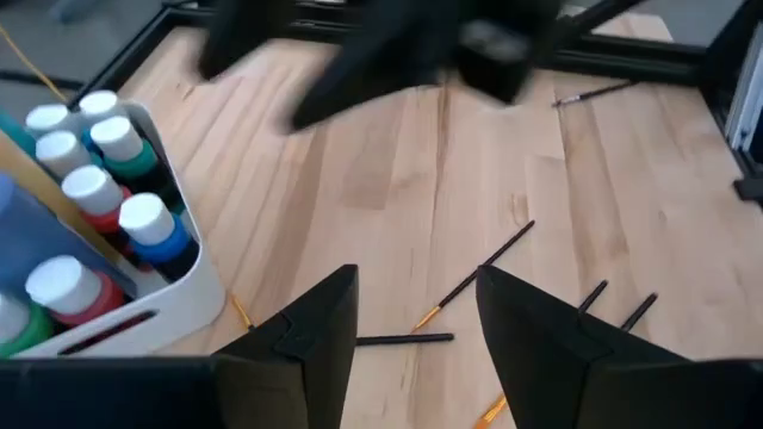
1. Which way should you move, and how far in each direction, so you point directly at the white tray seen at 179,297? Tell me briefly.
Roughly 0.145 meters to the left and 0.079 meters down.
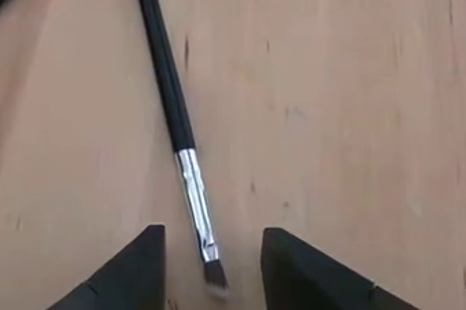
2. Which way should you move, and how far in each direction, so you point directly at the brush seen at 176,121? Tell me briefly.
Roughly 0.011 meters to the left and 0.032 meters up.
